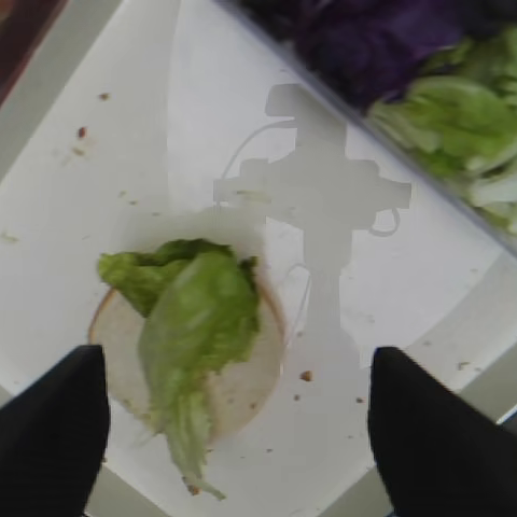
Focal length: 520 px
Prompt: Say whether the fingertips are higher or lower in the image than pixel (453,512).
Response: Higher.

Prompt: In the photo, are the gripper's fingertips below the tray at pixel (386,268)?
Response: Yes.

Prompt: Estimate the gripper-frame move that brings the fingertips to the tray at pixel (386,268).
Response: 6.8 centimeters right; 2.5 centimeters down; 12.0 centimeters forward.

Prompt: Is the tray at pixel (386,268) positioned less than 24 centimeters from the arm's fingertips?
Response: Yes.

